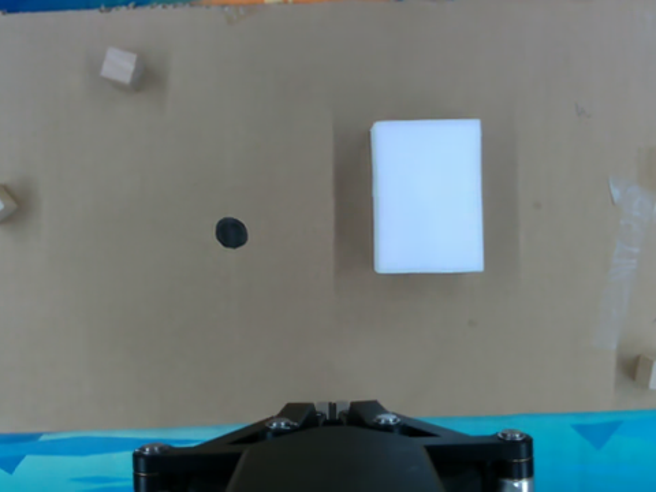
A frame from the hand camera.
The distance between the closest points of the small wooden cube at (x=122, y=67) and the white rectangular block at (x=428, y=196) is 6.3 inches.
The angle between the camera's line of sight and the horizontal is 89°.
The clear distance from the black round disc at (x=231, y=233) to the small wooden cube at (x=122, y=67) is 4.1 inches.
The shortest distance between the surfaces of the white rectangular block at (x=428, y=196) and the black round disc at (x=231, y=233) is 3.5 inches.
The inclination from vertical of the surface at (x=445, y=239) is 89°.
